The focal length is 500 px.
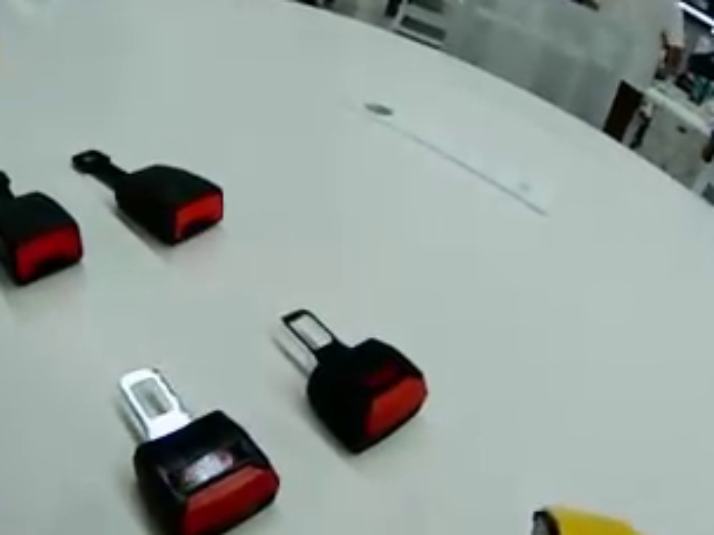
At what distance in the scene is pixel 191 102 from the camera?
1.734 ft

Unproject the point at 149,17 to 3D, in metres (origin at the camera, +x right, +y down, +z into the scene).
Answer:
(-0.400, -0.531, 0.875)

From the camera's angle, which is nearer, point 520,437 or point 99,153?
point 520,437

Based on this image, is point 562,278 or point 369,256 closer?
point 369,256

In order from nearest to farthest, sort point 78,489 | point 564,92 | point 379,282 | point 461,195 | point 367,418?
point 78,489, point 367,418, point 379,282, point 461,195, point 564,92

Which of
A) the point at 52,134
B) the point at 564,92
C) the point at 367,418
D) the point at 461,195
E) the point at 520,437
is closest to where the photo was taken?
the point at 367,418

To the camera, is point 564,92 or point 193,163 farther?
point 564,92

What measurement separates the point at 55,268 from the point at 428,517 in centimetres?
25.8

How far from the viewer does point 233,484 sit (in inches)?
7.07

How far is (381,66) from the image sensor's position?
865 millimetres

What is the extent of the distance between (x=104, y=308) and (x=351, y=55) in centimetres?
77.7

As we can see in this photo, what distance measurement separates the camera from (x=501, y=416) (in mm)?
284

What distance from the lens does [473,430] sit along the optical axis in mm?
269

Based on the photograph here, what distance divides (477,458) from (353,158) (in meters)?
0.333

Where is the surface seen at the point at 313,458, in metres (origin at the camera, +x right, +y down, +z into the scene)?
(-0.018, 0.092, 0.227)

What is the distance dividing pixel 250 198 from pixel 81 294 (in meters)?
0.167

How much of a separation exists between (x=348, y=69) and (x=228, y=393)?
683mm

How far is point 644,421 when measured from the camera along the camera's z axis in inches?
12.54

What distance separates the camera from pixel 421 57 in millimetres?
1045

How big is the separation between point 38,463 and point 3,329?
9.2cm

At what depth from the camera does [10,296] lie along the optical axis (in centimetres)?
24.3

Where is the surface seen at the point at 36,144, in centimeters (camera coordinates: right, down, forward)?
(-29.2, -12.2, 38.5)

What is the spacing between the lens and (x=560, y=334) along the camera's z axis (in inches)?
14.42
